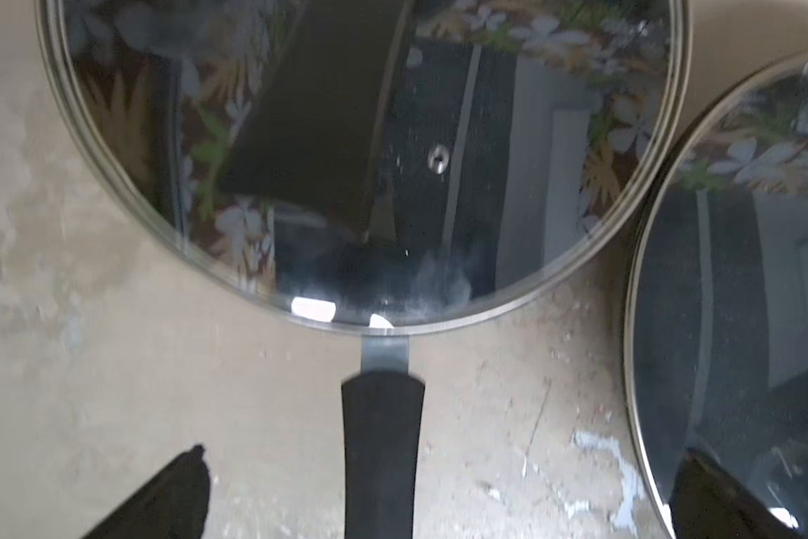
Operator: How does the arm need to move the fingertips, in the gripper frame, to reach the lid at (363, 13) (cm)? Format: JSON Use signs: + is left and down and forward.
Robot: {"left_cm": 2.6, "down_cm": -7.3, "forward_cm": 9.6}
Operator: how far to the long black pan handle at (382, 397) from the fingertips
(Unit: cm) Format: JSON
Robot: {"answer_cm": 11.9}
